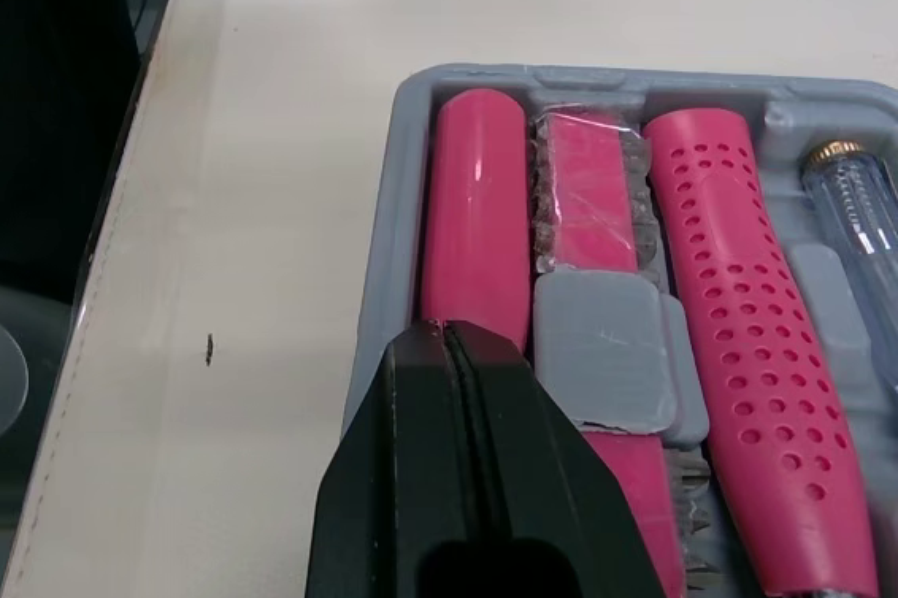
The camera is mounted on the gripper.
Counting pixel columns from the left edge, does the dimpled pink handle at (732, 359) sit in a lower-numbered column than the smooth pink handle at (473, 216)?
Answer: no
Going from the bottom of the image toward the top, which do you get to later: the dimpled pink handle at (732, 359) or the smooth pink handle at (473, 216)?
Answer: the smooth pink handle
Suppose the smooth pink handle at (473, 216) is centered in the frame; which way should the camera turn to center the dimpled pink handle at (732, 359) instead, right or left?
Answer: right
